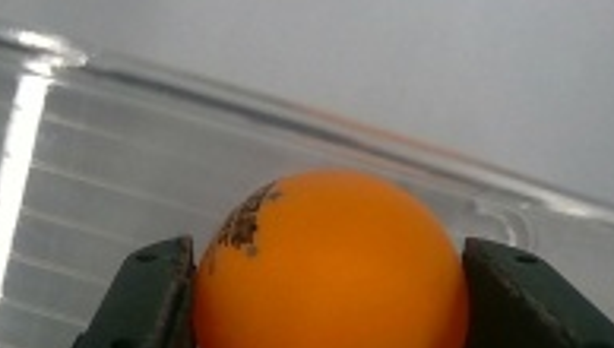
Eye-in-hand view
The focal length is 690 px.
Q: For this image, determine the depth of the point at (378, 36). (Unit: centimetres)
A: about 15.1cm
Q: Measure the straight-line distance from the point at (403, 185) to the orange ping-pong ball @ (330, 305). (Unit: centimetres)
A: about 8.3cm
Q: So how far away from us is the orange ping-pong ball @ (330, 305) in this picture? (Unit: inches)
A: about 2.9in
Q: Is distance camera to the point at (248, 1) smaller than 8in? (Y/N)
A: Y
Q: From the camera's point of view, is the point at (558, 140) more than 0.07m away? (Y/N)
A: Y
